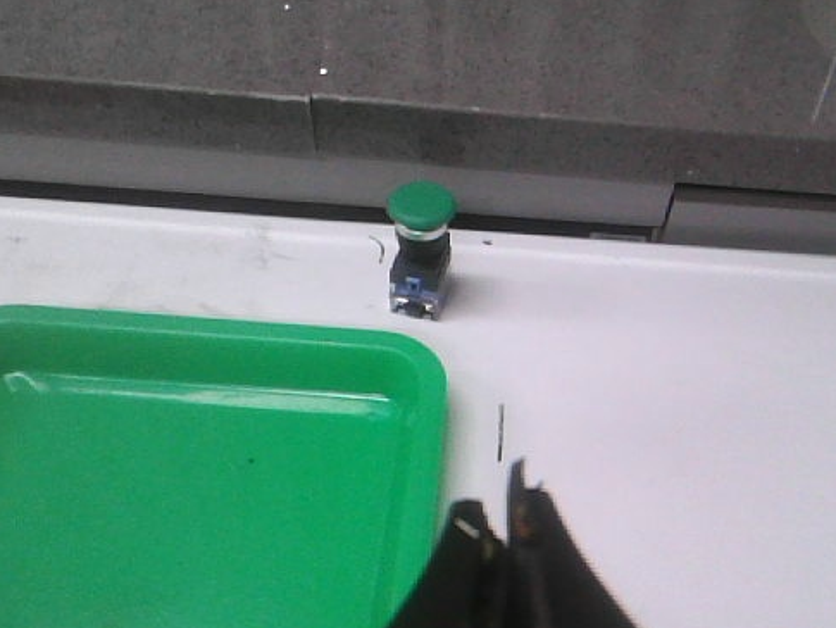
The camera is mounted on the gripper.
Want the green tray at pixel x=192, y=504 closer to the image centre? Push it from which side, right or left?
=> Left.
On which side should I place a label so it sits over the green tray at pixel x=192, y=504, right or left?
=> Left.
